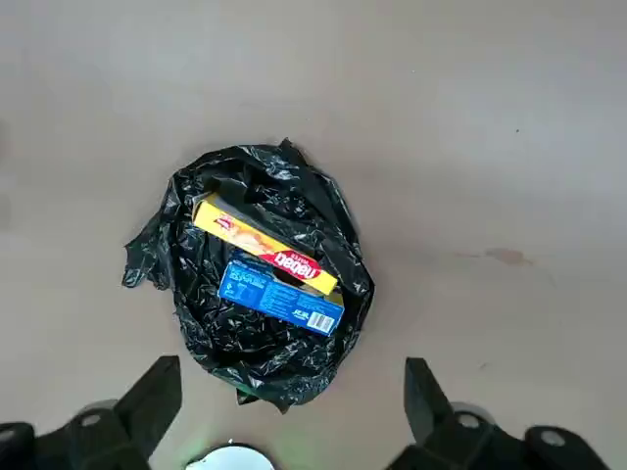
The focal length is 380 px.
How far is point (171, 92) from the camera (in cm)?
50.4
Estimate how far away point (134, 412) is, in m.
0.107
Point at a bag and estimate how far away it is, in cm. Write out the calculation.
Location: (279, 362)
Edges: (172, 177), (347, 352)
Span in the image = sqrt((347 - 172)^2 + (352 - 177)^2) = 247 px
Real span: about 36.1 cm
Depth = focal length * real span / span in the image = 380 * 36.1 / 247 = 55.5 cm
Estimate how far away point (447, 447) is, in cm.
8.5
